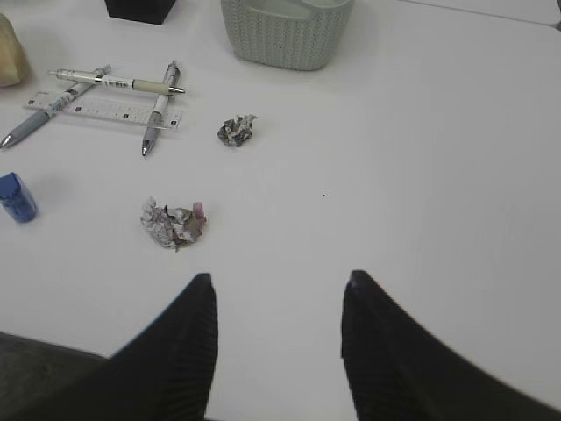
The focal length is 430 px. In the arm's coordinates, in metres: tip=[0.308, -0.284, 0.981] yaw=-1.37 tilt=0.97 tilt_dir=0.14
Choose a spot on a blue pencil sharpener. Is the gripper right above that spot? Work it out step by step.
Blue pencil sharpener: pixel (16, 199)
Going straight down, the gripper lands at: (249, 389)
Offset right in the picture ≈ -0.193 m
Offset up in the picture ≈ 0.143 m
Picture right, in the arm's axes = (cos(yaw), sin(yaw)) = (cos(-1.37), sin(-1.37)) = (0.199, -0.980)
Picture up, in the arm's axes = (-sin(yaw), cos(yaw)) = (0.980, 0.199)
Move = offset right × picture right + offset up × picture up = -0.193 × (0.199, -0.980) + 0.143 × (0.980, 0.199) = (0.102, 0.218) m
Target = tip + move = (0.308, -0.284) + (0.102, 0.218) = (0.410, -0.066) m
Length of the move = √(0.102² + 0.218²) = 0.241 m
Lined up (within 0.02 m)? 0.241 ≥ 0.02, so no
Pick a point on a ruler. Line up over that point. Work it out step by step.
Ruler: pixel (86, 107)
Going straight down, the gripper lands at: (249, 389)
Offset right in the picture ≈ -0.171 m
Offset up in the picture ≈ 0.271 m
Picture right, in the arm's axes = (cos(yaw), sin(yaw)) = (cos(-1.37), sin(-1.37)) = (0.199, -0.980)
Picture up, in the arm's axes = (-sin(yaw), cos(yaw)) = (0.980, 0.199)
Move = offset right × picture right + offset up × picture up = -0.171 × (0.199, -0.980) + 0.271 × (0.980, 0.199) = (0.232, 0.222) m
Target = tip + move = (0.308, -0.284) + (0.232, 0.222) = (0.540, -0.062) m
Length of the move = √(0.232² + 0.222²) = 0.321 m
Lined up to begin with (within 0.02 m)? 0.321 ≥ 0.02, so no
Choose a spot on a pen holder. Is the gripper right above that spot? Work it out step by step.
Pen holder: pixel (289, 34)
Going straight down, the gripper lands at: (249, 389)
Offset right in the picture ≈ 0.038 m
Offset up in the picture ≈ 0.356 m
Picture right, in the arm's axes = (cos(yaw), sin(yaw)) = (cos(-1.37), sin(-1.37)) = (0.199, -0.980)
Picture up, in the arm's axes = (-sin(yaw), cos(yaw)) = (0.980, 0.199)
Move = offset right × picture right + offset up × picture up = 0.038 × (0.199, -0.980) + 0.356 × (0.980, 0.199) = (0.356, 0.034) m
Target = tip + move = (0.308, -0.284) + (0.356, 0.034) = (0.664, -0.250) m
Length of the move = √(0.356² + 0.034²) = 0.358 m
Lined up (within 0.02 m)? 0.358 ≥ 0.02, so no
